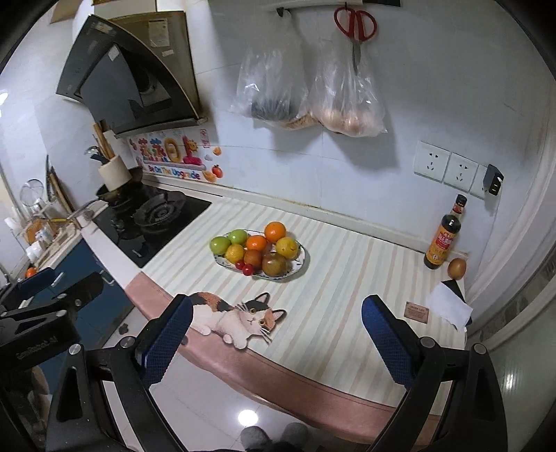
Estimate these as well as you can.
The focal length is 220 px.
How wide is the brown fruit at <275, 264> where the fingers would close on it? Reply in plain English.
Answer: Measured across, the brown fruit at <275, 264> comes to 65 mm.
Where along the depth axis is the sauce bottle at <450, 225>, counting from the camera? Reply in plain English.
Answer: The sauce bottle at <450, 225> appears at a camera distance of 432 mm.
Checking: how far is the brown fruit at <275, 264> from my camera right now? Reply in plain English.
Answer: The camera is separated from the brown fruit at <275, 264> by 539 mm.
